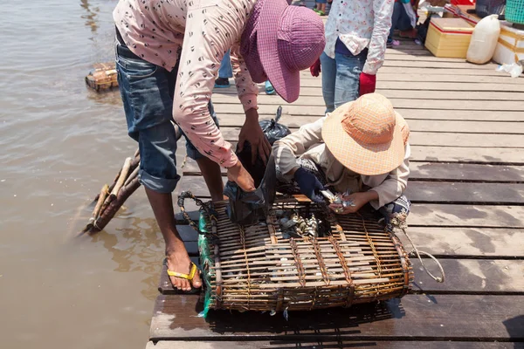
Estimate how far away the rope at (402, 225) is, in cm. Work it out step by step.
Edge pixels: (393, 213), (441, 283)
Physical span: about 39.3 cm
Apparent span = sqrt((441 - 393)^2 + (283 - 213)^2) = 85 px
Focal length: about 440 px
Depth = focal length * physical span / apparent span = 440 * 39.3 / 85 = 203.4 cm
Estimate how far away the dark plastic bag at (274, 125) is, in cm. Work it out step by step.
Edge pixels: (259, 123), (282, 109)
Physical span: about 15.9 cm
Apparent span = sqrt((282 - 259)^2 + (123 - 109)^2) = 27 px
Depth = focal length * physical span / apparent span = 440 * 15.9 / 27 = 259.1 cm
